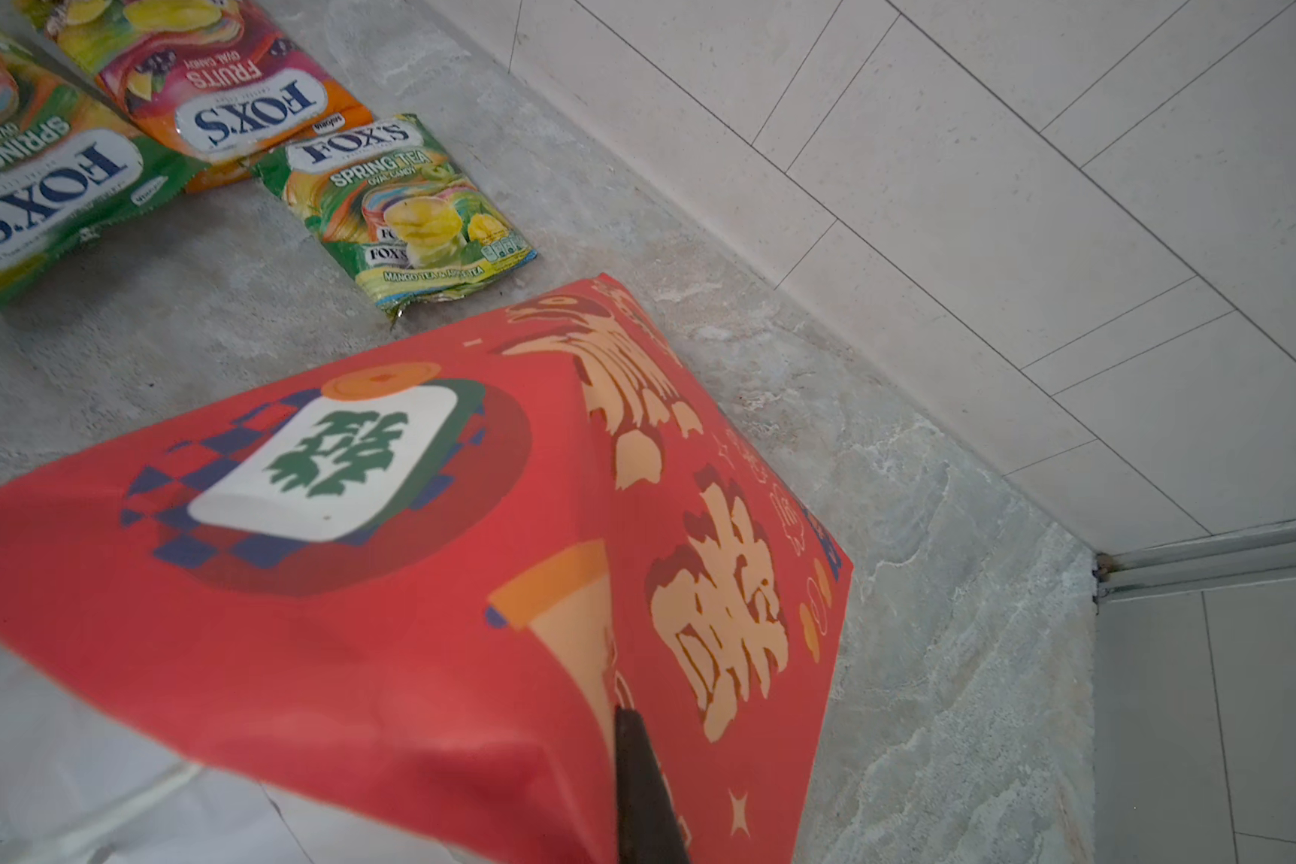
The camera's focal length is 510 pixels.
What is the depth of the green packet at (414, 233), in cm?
33.8
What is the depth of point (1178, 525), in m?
0.489
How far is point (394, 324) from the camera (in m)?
0.353
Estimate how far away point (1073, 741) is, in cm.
42.0
